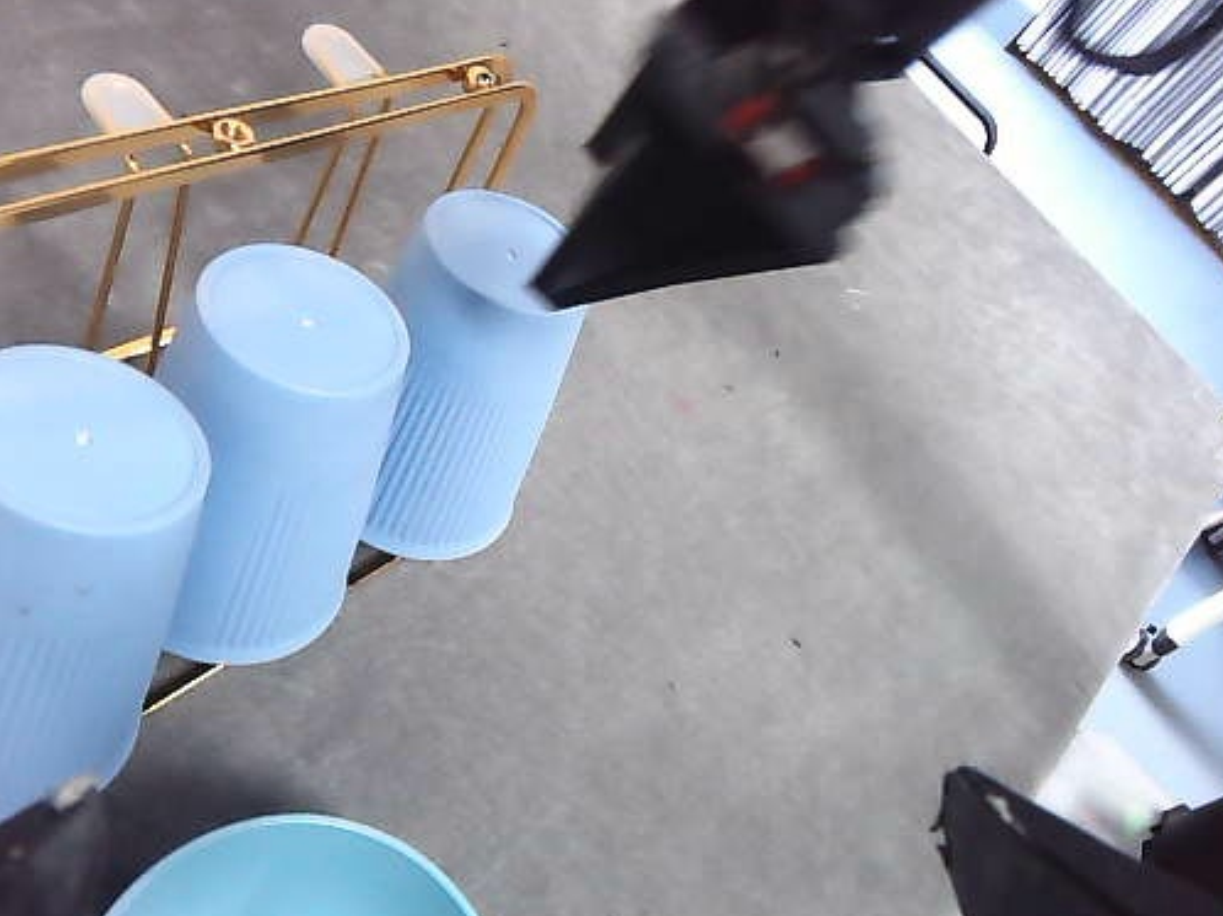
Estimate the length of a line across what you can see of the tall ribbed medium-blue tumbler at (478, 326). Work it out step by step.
True size ≈ 12.4 cm
Edge pixels: (403, 554), (520, 202)
Size in the image = √((520 - 403)² + (554 - 202)²) = 371 px
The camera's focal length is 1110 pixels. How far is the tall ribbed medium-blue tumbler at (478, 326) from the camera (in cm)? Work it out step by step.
Distance from the camera = focal length × true size / size in the image = 1110 × 12.4 / 371 = 37.1 cm
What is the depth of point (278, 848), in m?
0.322
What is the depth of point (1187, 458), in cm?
76.8
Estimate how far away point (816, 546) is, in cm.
55.9
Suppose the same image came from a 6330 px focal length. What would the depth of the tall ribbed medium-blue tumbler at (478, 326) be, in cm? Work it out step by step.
Distance from the camera = focal length × true size / size in the image = 6330 × 12.4 / 371 = 211.6 cm
